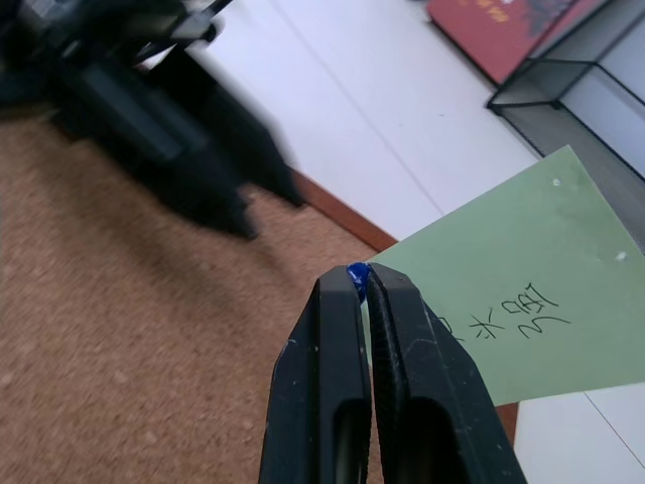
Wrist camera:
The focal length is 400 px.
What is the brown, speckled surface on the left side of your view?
A cork board or cork-like surface

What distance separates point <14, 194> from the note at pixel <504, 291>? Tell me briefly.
A straight line from point <14, 194> to the note at pixel <504, 291> would be 202 mm long.

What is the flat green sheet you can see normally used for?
Writing notes on

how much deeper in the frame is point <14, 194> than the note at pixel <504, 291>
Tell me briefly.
The difference in camera distance, point <14, 194> minus the note at pixel <504, 291>, is 49 mm.

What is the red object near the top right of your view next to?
It is next to a dark, thin-framed rack or holder.

